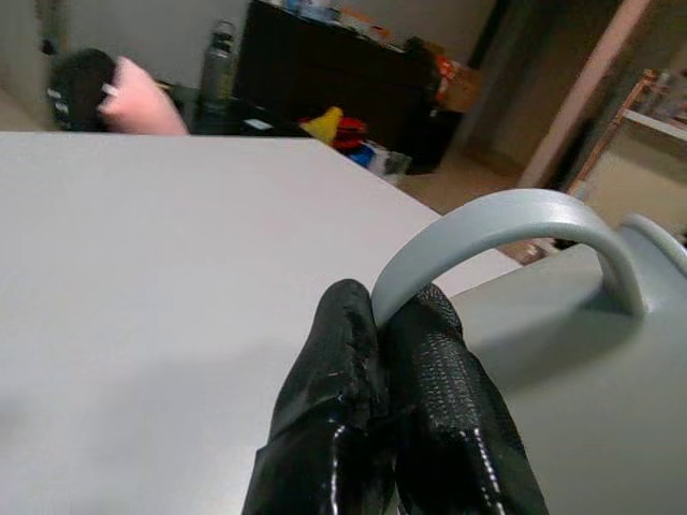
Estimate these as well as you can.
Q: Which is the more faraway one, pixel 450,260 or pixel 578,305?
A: pixel 578,305
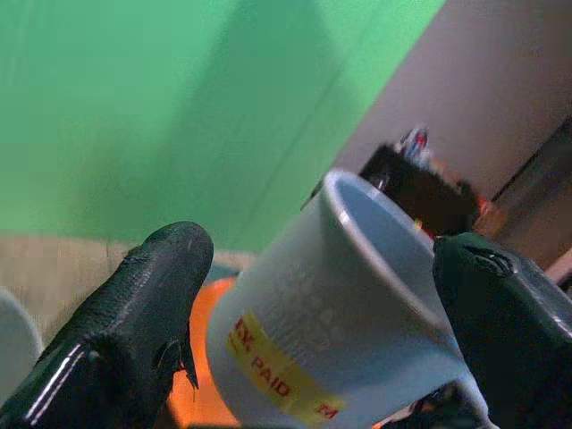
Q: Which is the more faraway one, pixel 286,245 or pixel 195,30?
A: pixel 195,30
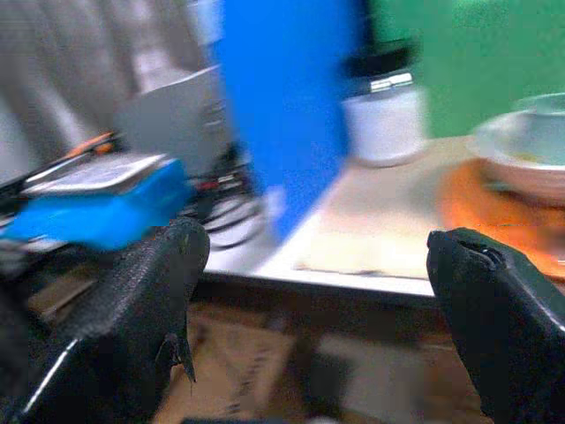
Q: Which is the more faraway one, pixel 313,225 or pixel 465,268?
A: pixel 313,225
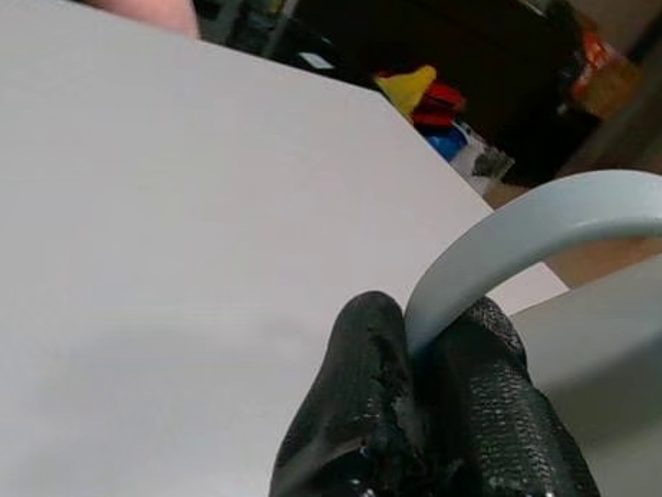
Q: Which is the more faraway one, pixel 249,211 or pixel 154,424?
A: pixel 249,211
